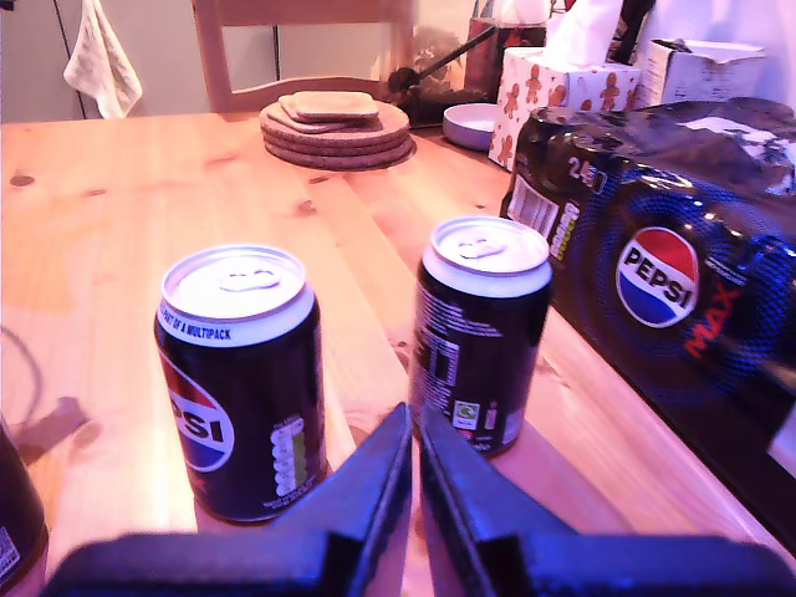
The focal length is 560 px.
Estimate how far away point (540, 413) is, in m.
0.329
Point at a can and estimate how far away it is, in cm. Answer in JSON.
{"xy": [239, 314], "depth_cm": 20.3}
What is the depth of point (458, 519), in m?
0.083
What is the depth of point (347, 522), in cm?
8.0
